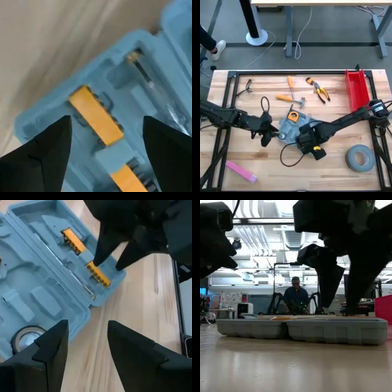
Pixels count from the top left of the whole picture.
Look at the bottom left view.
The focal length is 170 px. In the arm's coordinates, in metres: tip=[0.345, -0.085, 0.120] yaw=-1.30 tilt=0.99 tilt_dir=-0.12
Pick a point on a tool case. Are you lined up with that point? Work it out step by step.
Tool case: at (18, 291)
Spot straight below the gripper: (32, 360)
Gap right in the image: about -0.032 m
Gap up in the image: about 0.080 m
Image right, in the arm's axes = (cos(yaw), sin(yaw)) = (cos(-1.30), sin(-1.30)) = (0.267, -0.964)
Image up, in the arm's axes = (-sin(yaw), cos(yaw)) = (0.964, 0.267)
Move = gap right * image right + gap up * image up = -0.032 * (0.267, -0.964) + 0.080 * (0.964, 0.267) = (0.069, 0.052) m
New position = tip + move = (0.345, -0.085) + (0.069, 0.052) = (0.414, -0.033) m
Length of the move = sqrt(0.069^2 + 0.052^2) = 0.086 m
Lined up (within 0.02 m)? 0.086 >= 0.02, so no
